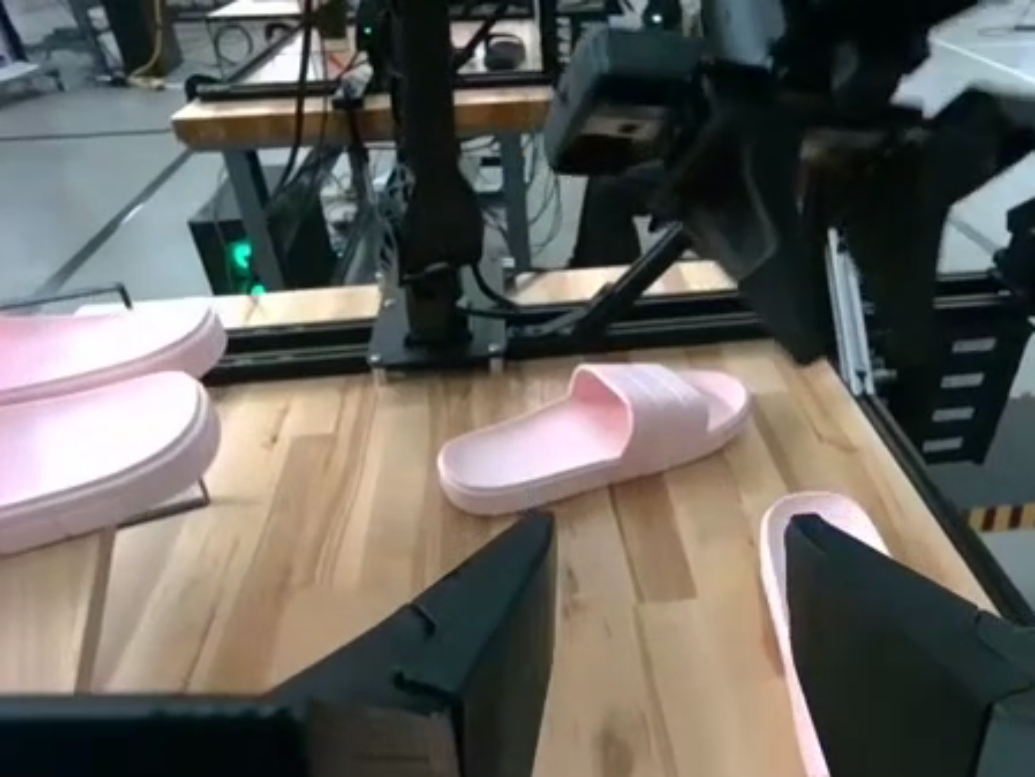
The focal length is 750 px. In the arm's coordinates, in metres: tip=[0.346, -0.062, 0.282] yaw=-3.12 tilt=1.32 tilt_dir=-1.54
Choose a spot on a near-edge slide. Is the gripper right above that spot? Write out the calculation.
Near-edge slide: pixel (842, 506)
Going straight down, the gripper lands: below the image
Offset right in the image ≈ 0.137 m
Offset up in the image ≈ 0.305 m
Image right, in the arm's axes = (cos(yaw), sin(yaw)) = (cos(-3.12), sin(-3.12)) = (-1.000, -0.022)
Image up, in the arm's axes = (-sin(yaw), cos(yaw)) = (0.022, -1.000)
Move = offset right * image right + offset up * image up = 0.137 * (-1.000, -0.022) + 0.305 * (0.022, -1.000) = (-0.130, -0.308) m
Goal = tip + move = (0.346, -0.062) + (-0.130, -0.308) = (0.216, -0.370) m
Length of the move = sqrt((-0.130)^2 + (-0.308)^2) = 0.334 m
Lined up (within 0.02 m)? 0.334 >= 0.02, so no
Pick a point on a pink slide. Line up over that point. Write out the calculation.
Pink slide: pixel (646, 416)
Going straight down, the gripper lands: below the image
Offset right in the image ≈ 0.007 m
Offset up in the image ≈ 0.381 m
Image right, in the arm's axes = (cos(yaw), sin(yaw)) = (cos(-3.12), sin(-3.12)) = (-1.000, -0.022)
Image up, in the arm's axes = (-sin(yaw), cos(yaw)) = (0.022, -1.000)
Move = offset right * image right + offset up * image up = 0.007 * (-1.000, -0.022) + 0.381 * (0.022, -1.000) = (0.001, -0.381) m
Goal = tip + move = (0.346, -0.062) + (0.001, -0.381) = (0.347, -0.443) m
Length of the move = sqrt(0.001^2 + (-0.381)^2) = 0.381 m
Lined up to begin with (within 0.02 m)? 0.381 >= 0.02, so no
